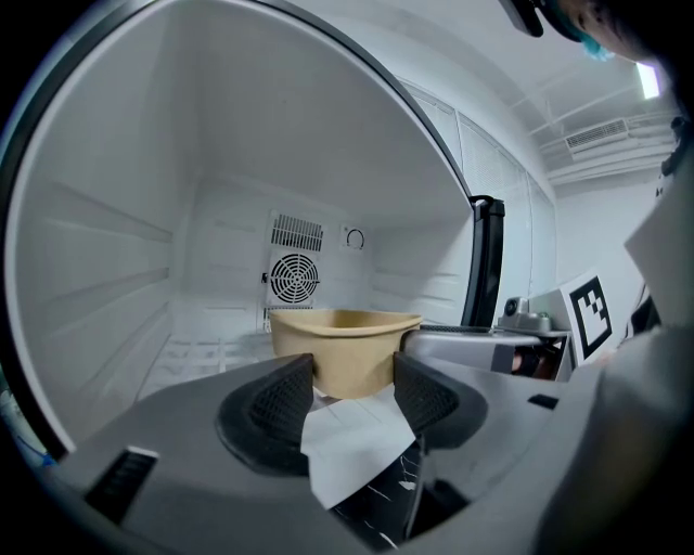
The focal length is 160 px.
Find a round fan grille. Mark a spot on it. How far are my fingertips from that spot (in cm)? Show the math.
Where the fingertips would meet: pixel (360, 349), depth ≈ 11.0 cm
Round fan grille: pixel (295, 282), depth ≈ 25.2 cm
Ahead = object depth - fingertip depth = 25.2 - 11.0 = 14.2 cm
Right of the fingertips ≈ -9.4 cm
Down from the fingertips ≈ -4.2 cm
Distance = √(ahead² + right² + down²) = √(14.2² + (-9.4)² + (-4.2)²) = 17.5 cm
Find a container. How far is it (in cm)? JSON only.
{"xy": [352, 346], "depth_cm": 8.6}
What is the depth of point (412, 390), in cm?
7.3
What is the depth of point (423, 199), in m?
0.21
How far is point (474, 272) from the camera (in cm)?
22.9
